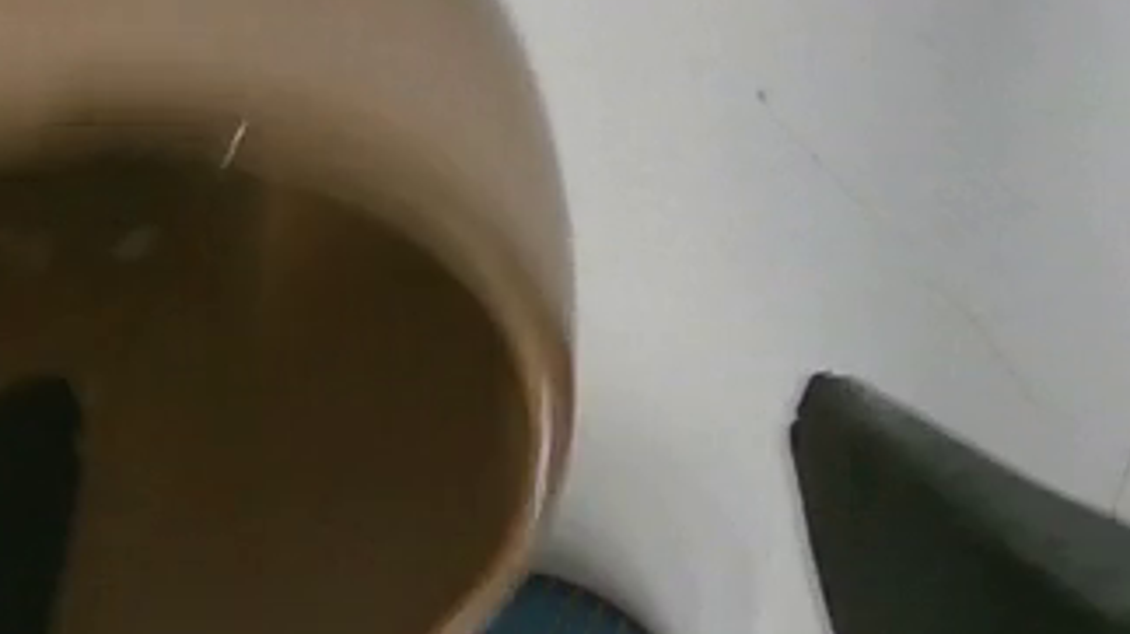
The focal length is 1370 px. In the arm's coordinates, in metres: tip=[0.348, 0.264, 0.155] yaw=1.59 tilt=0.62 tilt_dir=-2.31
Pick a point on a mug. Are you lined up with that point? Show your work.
Mug: at (36, 54)
Spot straight below the gripper: (781, 37)
Offset right in the image: about -0.011 m
Offset up in the image: about 0.050 m
Image right, in the arm's axes = (cos(yaw), sin(yaw)) = (cos(1.59), sin(1.59)) = (-0.019, 1.000)
Image up, in the arm's axes = (-sin(yaw), cos(yaw)) = (-1.000, -0.019)
Move = offset right * image right + offset up * image up = -0.011 * (-0.019, 1.000) + 0.050 * (-1.000, -0.019) = (-0.050, -0.012) m
Goal = tip + move = (0.348, 0.264) + (-0.050, -0.012) = (0.298, 0.252) m
Length of the move = sqrt((-0.050)^2 + (-0.012)^2) = 0.051 m
Lined up (within 0.02 m)? 0.051 >= 0.02, so no
